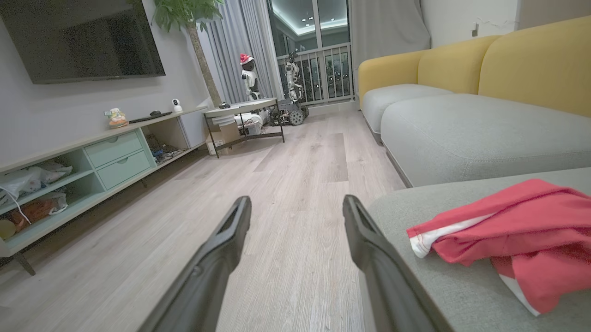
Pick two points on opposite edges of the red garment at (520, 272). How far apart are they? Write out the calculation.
Real size ≈ 13.0 cm
Opposite edges: (491, 195), (536, 314)
Size in the image = sqrt((536 - 491)^2 + (314 - 195)^2) = 127 px
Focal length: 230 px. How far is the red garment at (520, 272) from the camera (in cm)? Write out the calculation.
Distance = focal length * real size / size in the image = 230 * 13.0 / 127 = 23.5 cm
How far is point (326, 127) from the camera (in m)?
2.821
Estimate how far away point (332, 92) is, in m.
3.863
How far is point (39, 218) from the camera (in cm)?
118.3
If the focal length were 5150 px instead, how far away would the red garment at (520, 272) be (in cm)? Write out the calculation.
Distance = focal length * real size / size in the image = 5150 * 13.0 / 127 = 527.2 cm
